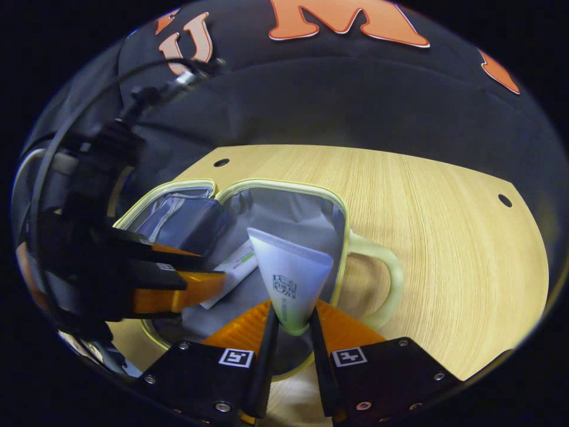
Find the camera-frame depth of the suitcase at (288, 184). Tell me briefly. About 28.6 cm.
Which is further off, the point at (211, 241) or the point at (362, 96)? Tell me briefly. The point at (362, 96), I'd say.
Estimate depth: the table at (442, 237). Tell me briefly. 24.0 cm from the camera.
